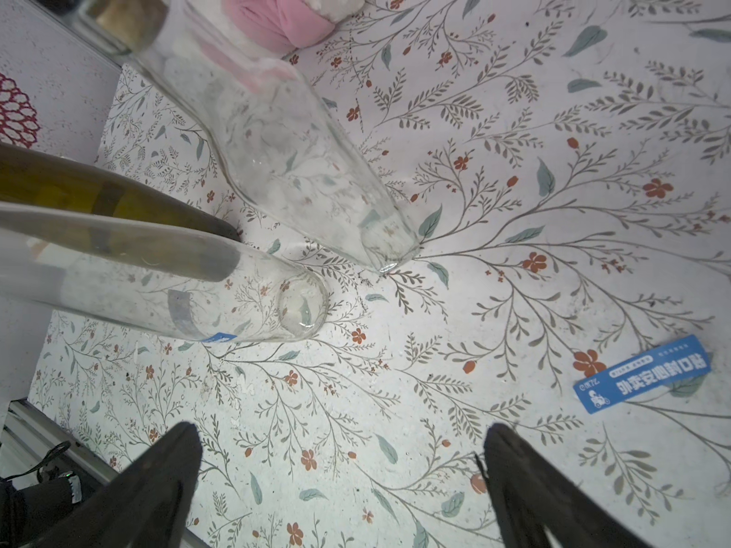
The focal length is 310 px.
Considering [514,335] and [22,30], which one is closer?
[514,335]

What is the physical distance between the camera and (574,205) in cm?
25.8

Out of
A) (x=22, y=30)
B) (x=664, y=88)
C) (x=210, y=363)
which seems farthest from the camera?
(x=22, y=30)

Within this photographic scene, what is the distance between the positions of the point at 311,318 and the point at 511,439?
0.241 m

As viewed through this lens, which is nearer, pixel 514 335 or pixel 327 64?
pixel 514 335

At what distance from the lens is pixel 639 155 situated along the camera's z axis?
24.8 cm

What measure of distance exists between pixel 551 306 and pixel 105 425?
0.600m

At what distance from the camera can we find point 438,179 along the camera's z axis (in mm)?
305

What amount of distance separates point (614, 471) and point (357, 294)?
0.738 ft

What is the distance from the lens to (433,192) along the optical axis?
1.000 ft

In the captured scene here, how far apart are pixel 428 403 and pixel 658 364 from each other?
0.515 feet

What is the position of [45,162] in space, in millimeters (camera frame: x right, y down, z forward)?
(-256, -83, 223)

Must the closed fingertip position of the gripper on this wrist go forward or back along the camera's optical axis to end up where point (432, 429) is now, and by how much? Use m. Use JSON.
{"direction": "forward", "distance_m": 0.172}

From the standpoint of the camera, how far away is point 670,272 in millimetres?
229

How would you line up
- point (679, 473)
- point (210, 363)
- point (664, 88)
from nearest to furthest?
point (679, 473) → point (664, 88) → point (210, 363)

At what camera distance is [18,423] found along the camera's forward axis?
53.6cm

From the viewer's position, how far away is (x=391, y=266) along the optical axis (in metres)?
0.298

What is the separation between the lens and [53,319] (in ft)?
1.835

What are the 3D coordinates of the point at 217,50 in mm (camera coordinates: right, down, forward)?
(-54, -76, 105)

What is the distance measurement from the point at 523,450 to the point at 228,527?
37.4 centimetres

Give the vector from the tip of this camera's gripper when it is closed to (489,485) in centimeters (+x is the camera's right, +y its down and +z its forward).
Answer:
(4.6, 1.3, 0.6)

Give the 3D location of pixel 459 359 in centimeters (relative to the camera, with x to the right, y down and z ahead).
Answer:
(7.8, 6.7, 26.9)

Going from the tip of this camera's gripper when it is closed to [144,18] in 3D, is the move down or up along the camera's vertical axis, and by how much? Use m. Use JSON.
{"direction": "up", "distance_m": 0.120}

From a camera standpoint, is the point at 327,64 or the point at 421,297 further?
the point at 327,64

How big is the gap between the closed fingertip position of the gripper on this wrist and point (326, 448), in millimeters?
234

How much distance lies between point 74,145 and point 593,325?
942 millimetres

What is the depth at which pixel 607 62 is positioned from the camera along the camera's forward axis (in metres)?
0.267
